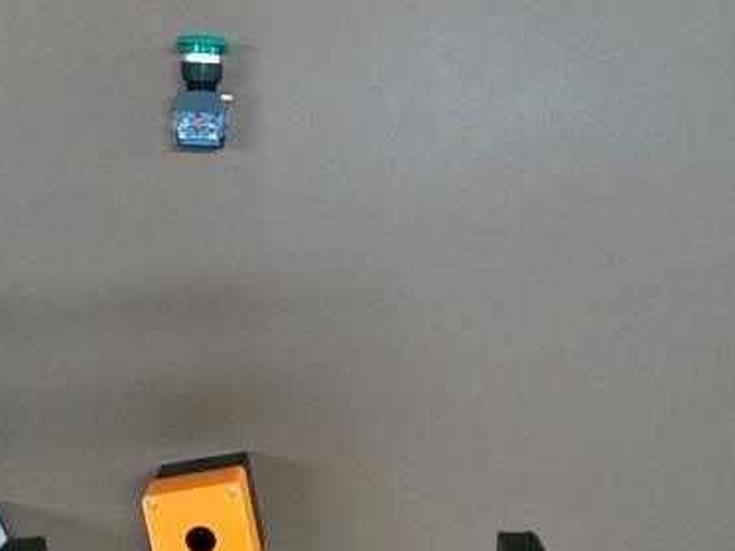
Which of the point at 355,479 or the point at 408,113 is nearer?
the point at 408,113

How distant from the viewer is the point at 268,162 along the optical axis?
0.57 meters

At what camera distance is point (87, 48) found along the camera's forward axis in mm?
552

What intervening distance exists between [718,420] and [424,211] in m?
0.29

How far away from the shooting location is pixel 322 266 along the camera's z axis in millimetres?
585

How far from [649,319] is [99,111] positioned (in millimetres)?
450

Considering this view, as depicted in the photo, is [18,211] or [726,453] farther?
[726,453]

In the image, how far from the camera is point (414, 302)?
59.3cm

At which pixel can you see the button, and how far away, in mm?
(200, 97), 537 mm

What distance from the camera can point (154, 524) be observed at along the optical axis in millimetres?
542

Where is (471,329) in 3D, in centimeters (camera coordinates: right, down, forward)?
(8.0, 4.2, 59.8)

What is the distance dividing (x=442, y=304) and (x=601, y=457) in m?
0.18

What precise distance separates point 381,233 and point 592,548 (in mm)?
310

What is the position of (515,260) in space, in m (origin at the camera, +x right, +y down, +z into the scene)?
(0.112, -0.011, 0.593)

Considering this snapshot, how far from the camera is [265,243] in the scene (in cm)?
58.0

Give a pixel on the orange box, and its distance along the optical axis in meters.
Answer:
(203,528), 0.554 meters

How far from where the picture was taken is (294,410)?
0.60m

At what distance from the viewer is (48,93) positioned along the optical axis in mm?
555
